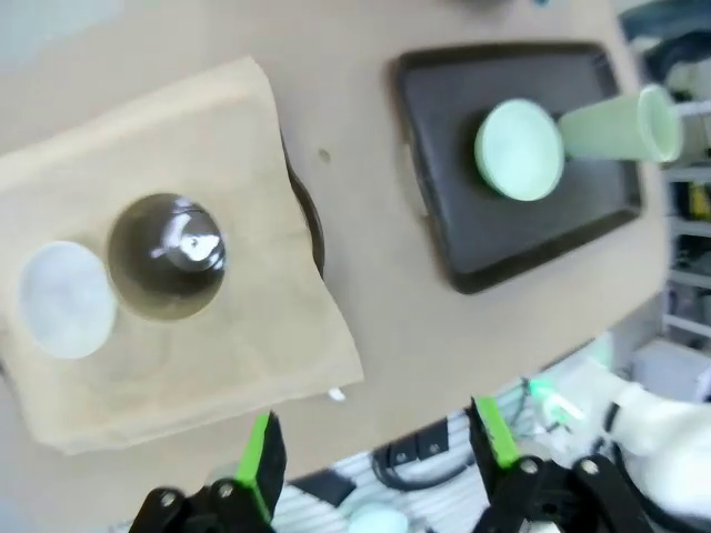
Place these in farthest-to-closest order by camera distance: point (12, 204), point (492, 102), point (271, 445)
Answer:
point (492, 102) > point (12, 204) > point (271, 445)

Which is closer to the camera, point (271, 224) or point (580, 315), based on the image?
point (271, 224)

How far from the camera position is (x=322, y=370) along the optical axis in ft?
1.36

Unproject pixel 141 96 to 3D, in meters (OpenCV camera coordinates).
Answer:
(-0.206, -0.178, 0.336)

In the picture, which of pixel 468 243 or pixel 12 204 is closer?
pixel 12 204

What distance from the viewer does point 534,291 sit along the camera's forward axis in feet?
1.72

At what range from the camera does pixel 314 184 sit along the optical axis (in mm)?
414

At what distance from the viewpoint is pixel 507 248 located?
47.5 cm

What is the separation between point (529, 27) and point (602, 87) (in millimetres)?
161

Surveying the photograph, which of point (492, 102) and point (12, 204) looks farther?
point (492, 102)

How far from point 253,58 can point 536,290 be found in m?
0.46

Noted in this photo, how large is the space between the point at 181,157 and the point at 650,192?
0.70 m

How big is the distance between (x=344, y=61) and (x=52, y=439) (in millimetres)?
542

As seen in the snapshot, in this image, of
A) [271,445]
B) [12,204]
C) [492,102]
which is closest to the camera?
[271,445]

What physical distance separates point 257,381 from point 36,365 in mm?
248

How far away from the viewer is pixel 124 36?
0.32 meters

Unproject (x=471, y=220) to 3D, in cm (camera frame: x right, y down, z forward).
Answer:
(14.3, -6.4, 45.5)

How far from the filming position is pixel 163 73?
13.54 inches

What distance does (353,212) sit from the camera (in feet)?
1.43

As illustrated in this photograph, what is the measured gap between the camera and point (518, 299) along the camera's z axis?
0.52 meters

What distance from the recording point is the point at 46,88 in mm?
298

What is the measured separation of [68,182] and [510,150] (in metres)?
0.48

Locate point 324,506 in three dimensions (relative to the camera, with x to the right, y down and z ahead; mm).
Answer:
(-43, 412, 635)
